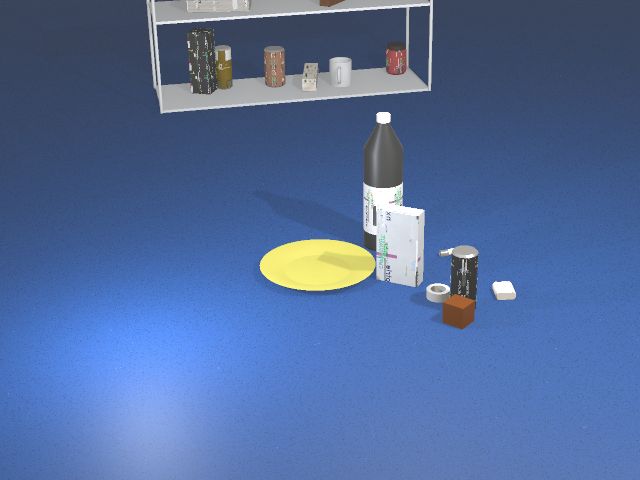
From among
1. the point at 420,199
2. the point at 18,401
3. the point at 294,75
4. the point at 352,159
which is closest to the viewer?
the point at 18,401

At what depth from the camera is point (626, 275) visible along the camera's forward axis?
95.20 inches

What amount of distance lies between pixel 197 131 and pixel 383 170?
3.263 feet

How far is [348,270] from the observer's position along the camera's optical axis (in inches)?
96.70

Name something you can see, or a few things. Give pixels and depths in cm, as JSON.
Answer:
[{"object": "bottle", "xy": [381, 174], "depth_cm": 246.8}, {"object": "can", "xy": [464, 272], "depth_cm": 222.9}]

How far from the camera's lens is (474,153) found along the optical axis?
3.101m

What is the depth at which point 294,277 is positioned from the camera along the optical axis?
7.974ft

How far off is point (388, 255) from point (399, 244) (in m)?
0.039

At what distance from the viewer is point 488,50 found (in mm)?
4036

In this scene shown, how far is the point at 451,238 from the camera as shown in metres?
2.604

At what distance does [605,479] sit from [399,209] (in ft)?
2.536

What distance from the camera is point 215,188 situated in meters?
2.907

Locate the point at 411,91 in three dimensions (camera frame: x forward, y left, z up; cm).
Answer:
(361.1, -29.3, 47.5)

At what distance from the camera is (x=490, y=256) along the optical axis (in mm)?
2515

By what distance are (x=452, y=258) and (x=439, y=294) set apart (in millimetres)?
111

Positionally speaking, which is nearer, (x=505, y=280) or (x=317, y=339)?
(x=317, y=339)

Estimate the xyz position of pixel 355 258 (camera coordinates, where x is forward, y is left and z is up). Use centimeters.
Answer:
(249.5, -7.9, -4.1)

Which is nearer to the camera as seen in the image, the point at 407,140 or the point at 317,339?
the point at 317,339
